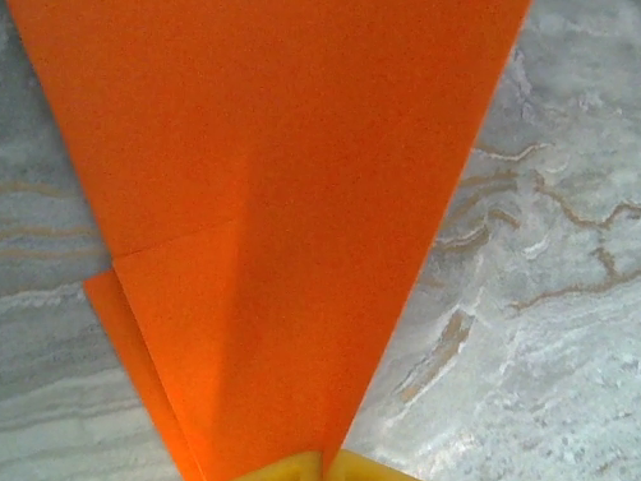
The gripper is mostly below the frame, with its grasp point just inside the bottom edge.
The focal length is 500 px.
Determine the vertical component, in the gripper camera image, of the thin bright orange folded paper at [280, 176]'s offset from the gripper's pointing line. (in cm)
Up: 5.1 cm

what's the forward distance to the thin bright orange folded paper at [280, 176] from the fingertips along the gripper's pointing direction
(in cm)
2.3 cm

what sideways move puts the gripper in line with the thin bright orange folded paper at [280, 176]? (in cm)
Left: 0.7 cm

